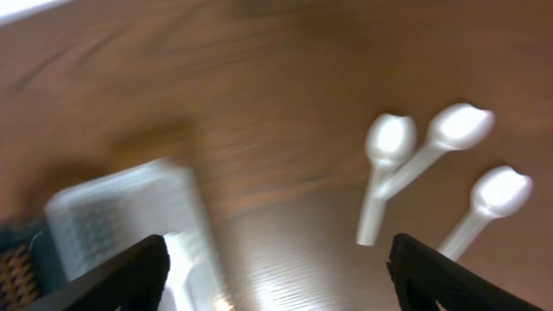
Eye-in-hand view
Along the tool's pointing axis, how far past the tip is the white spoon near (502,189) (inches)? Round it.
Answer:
9 inches
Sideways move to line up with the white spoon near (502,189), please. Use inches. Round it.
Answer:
11 inches right
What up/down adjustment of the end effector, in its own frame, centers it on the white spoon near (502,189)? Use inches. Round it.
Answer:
4 inches down
